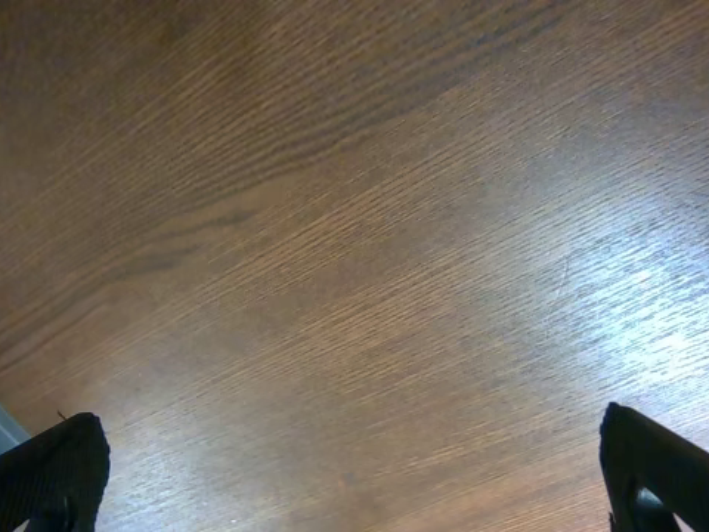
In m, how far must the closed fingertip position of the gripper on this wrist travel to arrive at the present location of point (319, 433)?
0.214

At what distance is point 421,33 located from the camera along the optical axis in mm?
210

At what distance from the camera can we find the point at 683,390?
266mm

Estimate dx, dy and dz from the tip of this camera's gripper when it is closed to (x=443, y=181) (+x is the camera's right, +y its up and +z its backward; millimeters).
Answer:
(47, 75, -138)

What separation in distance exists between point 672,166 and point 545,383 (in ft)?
0.416

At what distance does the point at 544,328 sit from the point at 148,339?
0.225 meters

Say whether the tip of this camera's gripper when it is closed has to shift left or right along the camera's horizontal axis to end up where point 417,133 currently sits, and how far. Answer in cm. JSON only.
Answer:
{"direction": "right", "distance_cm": 3.3}

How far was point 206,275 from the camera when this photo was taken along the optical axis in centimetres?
26.2

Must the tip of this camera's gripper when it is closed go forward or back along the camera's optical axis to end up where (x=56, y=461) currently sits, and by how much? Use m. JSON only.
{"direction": "back", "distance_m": 0.018}

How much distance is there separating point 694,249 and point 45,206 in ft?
1.099

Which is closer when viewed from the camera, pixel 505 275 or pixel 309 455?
pixel 505 275

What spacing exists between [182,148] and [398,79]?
0.111 m

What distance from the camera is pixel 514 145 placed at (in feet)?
0.737

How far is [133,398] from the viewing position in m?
0.298

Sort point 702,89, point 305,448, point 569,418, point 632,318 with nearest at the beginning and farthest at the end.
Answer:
1. point 702,89
2. point 632,318
3. point 569,418
4. point 305,448

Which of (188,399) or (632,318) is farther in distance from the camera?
(188,399)

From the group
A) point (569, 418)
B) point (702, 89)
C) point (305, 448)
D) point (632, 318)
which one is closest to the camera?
point (702, 89)

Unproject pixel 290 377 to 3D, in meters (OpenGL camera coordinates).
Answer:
(-0.038, -0.066, -0.283)

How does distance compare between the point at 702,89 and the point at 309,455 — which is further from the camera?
the point at 309,455

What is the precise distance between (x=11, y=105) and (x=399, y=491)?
1.031 ft

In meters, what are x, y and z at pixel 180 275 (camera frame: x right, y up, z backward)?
(-0.097, -0.005, -0.263)

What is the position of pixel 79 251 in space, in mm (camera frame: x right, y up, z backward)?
(-155, 8, -262)

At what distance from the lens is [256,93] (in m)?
0.224

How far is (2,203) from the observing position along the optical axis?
255mm

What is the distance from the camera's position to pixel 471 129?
22.3 cm

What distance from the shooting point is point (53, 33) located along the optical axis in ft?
0.722

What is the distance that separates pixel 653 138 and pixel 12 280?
0.347 m
